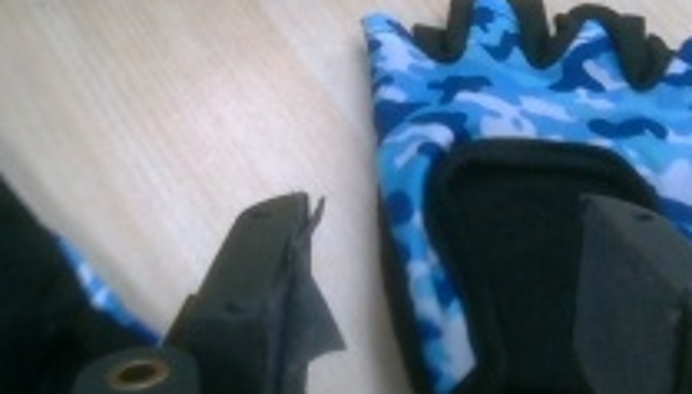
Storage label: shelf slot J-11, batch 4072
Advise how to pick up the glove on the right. Pinch a fold of its soft fabric gently and lift it slowly so it doesn't slip.
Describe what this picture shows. A blue camouflage-patterned glove with a black padded area lies on a light wood-look surface, with dark gripper fingers in front and part of another black and blue item at the left edge.
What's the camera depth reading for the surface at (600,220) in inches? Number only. 3.5
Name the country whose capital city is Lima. Lima is the capital of Peru.
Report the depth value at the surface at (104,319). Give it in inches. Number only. 5.4
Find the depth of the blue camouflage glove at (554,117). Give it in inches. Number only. 6.6
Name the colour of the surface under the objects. The surface is a light beige wood colour.
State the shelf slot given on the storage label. The shelf slot is J-11.
